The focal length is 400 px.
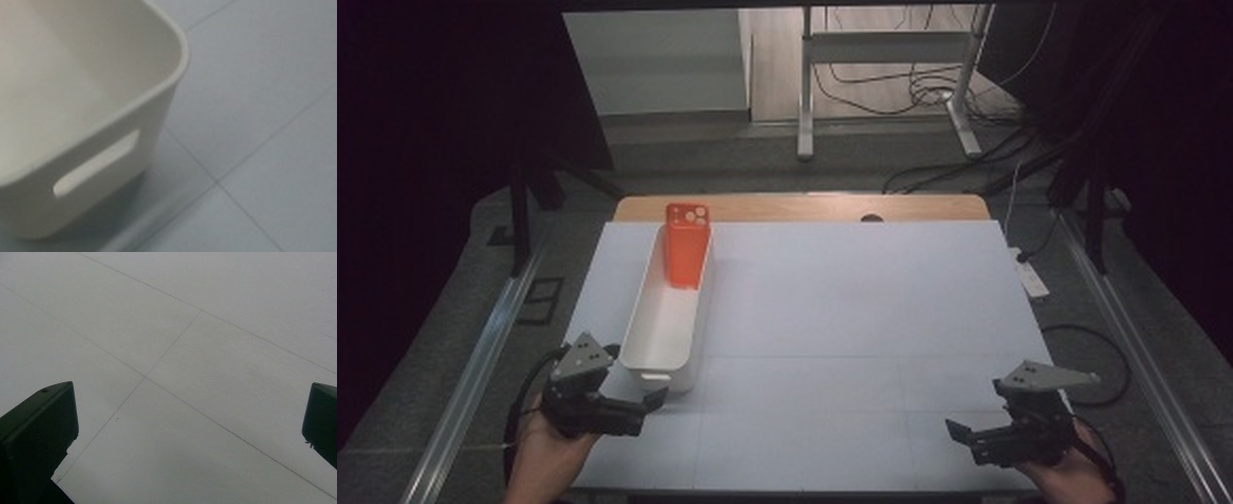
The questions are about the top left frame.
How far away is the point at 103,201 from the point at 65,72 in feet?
0.29

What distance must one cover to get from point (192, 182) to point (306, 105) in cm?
9.1

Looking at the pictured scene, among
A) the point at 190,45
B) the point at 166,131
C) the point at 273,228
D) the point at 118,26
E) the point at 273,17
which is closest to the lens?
the point at 118,26

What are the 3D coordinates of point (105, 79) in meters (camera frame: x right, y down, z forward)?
(-0.038, -0.027, 0.236)

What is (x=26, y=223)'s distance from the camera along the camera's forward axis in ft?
0.53

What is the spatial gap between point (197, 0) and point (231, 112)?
0.310 ft

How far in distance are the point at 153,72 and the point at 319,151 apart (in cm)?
11.8

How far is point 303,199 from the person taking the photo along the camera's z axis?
0.23 m

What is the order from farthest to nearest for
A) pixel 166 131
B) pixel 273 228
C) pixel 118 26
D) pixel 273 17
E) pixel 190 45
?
pixel 273 17 > pixel 190 45 > pixel 166 131 > pixel 273 228 > pixel 118 26

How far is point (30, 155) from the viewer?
0.709 ft

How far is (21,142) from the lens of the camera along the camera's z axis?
21.9 centimetres

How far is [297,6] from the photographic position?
0.30 metres

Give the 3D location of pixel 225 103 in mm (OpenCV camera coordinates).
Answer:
(34, -14, 250)

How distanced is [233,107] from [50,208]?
132mm

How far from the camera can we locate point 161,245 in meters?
0.20

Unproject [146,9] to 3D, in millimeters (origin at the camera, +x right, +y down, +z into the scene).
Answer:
(-9, -45, 157)

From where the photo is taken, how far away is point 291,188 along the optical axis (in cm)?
22.8

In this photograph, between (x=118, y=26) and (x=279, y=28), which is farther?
(x=279, y=28)

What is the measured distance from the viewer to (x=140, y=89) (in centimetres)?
20.4

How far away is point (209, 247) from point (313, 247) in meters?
0.05

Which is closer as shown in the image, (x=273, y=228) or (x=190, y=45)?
(x=273, y=228)

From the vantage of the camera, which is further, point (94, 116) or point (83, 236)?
point (94, 116)

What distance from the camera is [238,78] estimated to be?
0.26 m
